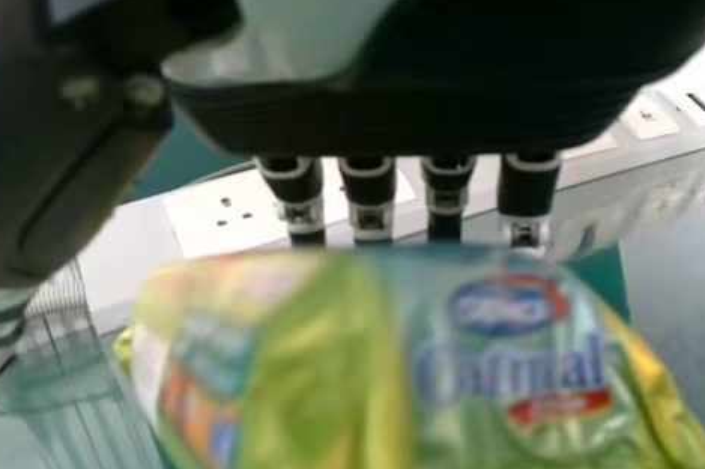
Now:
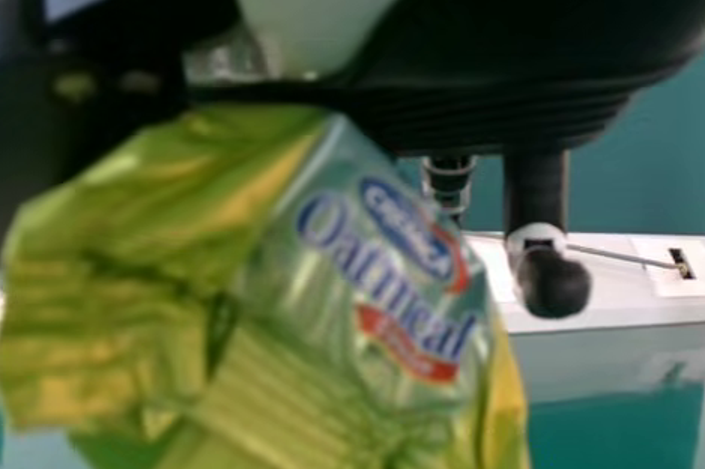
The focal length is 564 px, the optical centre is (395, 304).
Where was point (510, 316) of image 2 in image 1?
[412, 221]
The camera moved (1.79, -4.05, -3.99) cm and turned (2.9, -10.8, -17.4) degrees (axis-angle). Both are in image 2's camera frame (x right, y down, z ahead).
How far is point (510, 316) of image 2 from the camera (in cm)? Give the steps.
Match in image 1: (412, 221)
Lens distortion: small
Corrected for the turn = (412, 221) rotated by (-2.9, 10.8, 17.4) degrees = (539, 273)
Disparity in y = 273 − 316 = -43 px
Pixels from centre = 273 − 304 = -31 px
Depth = (focal length × move down − pixels from centre × move ahead) ÷ disparity = (564 × (-4.05) − (-31) × (-3.99)) ÷ (-43) = (-2284.2 − 123.69) ÷ (-43) = -2407.89 ÷ (-43) = 56.0 cm
